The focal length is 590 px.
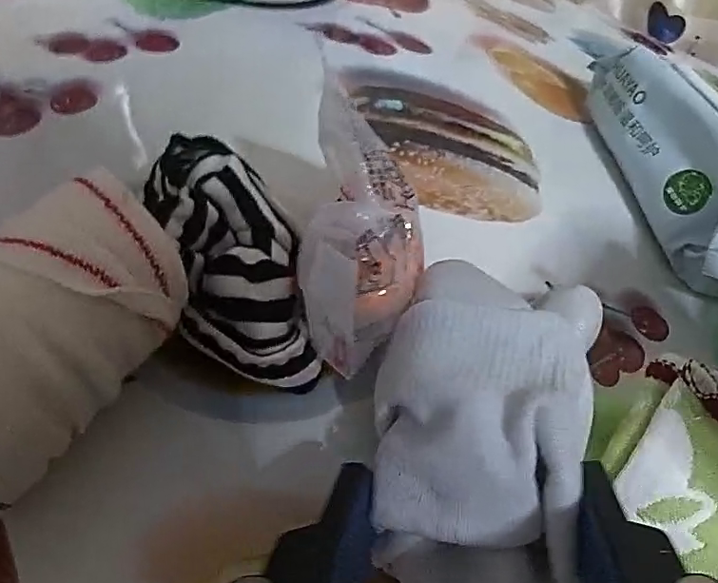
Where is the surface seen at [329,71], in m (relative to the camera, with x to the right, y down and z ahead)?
(-0.017, -0.103, 0.262)

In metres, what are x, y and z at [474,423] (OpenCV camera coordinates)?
(0.022, 0.026, 0.110)

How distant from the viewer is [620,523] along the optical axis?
8.9cm

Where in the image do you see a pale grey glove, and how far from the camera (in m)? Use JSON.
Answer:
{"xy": [480, 401], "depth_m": 0.113}

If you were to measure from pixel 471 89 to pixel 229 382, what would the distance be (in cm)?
21.0

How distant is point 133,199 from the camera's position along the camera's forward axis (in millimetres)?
118

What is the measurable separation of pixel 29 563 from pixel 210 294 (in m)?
0.078

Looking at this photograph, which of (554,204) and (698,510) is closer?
(698,510)

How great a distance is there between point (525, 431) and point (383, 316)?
41 mm

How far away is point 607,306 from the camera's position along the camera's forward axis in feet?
0.684

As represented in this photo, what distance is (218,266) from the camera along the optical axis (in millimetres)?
141

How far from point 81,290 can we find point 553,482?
98 mm

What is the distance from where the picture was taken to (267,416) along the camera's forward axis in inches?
5.80

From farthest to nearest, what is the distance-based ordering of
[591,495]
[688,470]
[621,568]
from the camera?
[688,470], [591,495], [621,568]

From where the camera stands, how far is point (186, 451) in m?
0.136

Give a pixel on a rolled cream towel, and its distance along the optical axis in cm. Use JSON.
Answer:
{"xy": [14, 346], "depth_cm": 9.6}

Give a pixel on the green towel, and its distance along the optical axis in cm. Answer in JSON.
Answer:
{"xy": [707, 487], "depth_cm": 12.0}

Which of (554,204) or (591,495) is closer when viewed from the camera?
(591,495)

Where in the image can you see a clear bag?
[364,252]

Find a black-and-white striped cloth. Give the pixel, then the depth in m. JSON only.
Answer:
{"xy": [241, 261], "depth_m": 0.145}

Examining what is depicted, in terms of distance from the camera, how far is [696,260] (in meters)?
0.203

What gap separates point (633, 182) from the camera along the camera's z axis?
256mm
